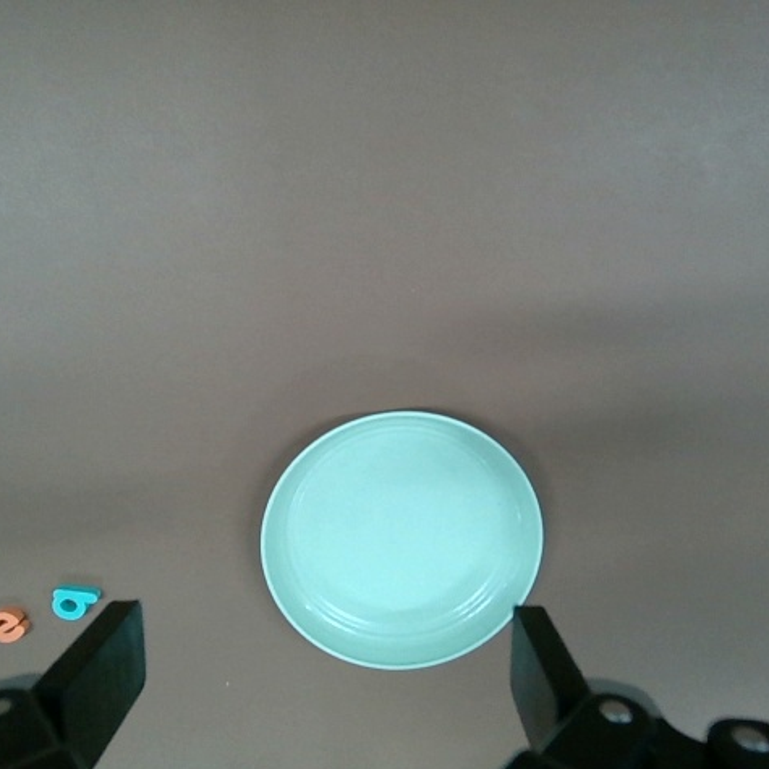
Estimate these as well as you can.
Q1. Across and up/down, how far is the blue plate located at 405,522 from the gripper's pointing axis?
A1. Right 3.6 cm; down 6.9 cm

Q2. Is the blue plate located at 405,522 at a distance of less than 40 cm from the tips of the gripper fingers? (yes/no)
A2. Yes

